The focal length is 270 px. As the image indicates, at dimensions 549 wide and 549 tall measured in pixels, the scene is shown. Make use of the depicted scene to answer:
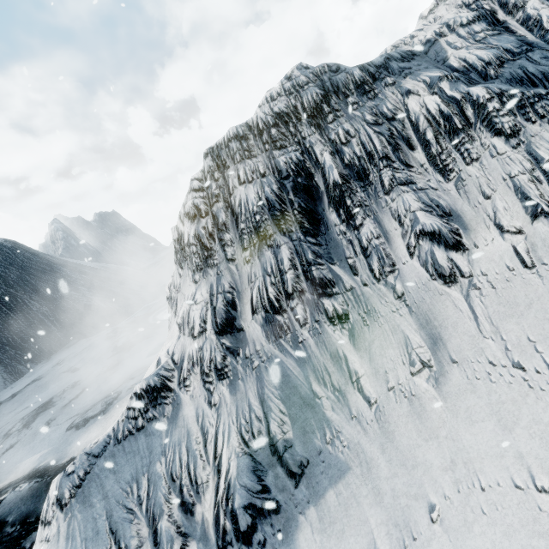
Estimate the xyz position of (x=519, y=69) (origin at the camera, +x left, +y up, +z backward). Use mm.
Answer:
(-4025, 3377, -4512)

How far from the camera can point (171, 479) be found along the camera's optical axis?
335 centimetres

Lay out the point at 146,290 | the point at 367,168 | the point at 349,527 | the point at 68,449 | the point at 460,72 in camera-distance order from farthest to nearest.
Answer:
the point at 146,290 > the point at 68,449 > the point at 460,72 > the point at 367,168 > the point at 349,527

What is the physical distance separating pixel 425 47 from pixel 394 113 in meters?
2.57

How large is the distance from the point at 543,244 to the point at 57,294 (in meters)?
26.2

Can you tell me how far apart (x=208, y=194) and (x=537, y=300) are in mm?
5285

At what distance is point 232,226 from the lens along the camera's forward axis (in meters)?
5.17

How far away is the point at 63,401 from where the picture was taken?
948 cm

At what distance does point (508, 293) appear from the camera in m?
3.28

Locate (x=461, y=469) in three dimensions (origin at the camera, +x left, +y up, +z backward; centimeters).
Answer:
(-175, -183, -257)

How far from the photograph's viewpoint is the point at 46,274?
22047 mm

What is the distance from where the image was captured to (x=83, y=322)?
781 inches

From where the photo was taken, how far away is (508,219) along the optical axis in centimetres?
356

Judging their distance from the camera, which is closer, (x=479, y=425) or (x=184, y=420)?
(x=479, y=425)

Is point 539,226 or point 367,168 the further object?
point 367,168

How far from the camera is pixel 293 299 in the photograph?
13.7 ft

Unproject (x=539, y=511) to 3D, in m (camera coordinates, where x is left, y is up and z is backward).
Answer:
(-2.10, -1.87, -2.17)

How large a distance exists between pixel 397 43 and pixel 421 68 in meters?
2.11

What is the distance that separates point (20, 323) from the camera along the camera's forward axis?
1823 cm

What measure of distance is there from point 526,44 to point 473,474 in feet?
22.9

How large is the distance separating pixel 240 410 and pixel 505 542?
108 inches

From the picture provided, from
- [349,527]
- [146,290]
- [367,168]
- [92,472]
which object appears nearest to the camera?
[349,527]

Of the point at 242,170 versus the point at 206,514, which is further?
the point at 242,170
